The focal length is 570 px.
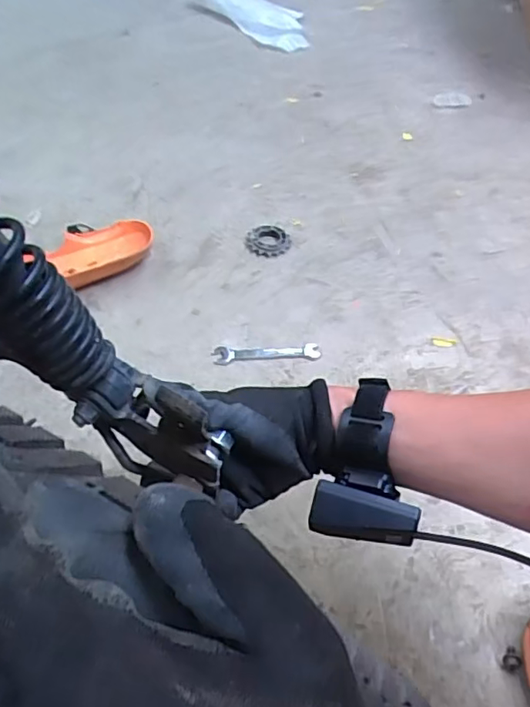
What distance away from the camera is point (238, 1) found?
145.0 cm

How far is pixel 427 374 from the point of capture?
695mm

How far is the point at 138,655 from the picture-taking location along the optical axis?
0.134m

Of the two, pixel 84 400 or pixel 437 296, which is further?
pixel 437 296

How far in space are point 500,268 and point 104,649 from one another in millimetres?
803

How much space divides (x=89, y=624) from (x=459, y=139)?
1.113 meters

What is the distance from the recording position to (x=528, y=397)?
1.157ft

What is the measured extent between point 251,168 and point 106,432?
2.350ft

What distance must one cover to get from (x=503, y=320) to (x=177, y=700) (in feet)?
2.344

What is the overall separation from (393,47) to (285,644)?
141.6 centimetres

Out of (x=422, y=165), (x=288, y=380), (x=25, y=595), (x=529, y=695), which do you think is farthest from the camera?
(x=422, y=165)

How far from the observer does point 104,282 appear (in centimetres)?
79.3

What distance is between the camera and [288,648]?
0.474ft

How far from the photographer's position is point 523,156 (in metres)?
1.012

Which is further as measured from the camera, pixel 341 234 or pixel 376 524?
pixel 341 234

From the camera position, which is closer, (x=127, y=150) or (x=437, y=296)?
(x=437, y=296)

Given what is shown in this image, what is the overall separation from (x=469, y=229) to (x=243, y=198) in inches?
14.31

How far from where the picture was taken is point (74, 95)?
1.225 m

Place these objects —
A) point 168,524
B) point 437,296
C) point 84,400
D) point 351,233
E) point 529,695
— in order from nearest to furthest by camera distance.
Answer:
point 168,524
point 84,400
point 529,695
point 437,296
point 351,233

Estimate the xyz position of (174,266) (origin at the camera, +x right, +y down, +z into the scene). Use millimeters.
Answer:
(-132, -128, 830)

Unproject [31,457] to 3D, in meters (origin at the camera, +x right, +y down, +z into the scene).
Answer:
(-0.076, 0.033, 0.183)

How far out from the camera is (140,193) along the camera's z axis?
37.14 inches

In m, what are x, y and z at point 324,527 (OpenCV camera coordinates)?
(0.040, 0.117, 0.380)
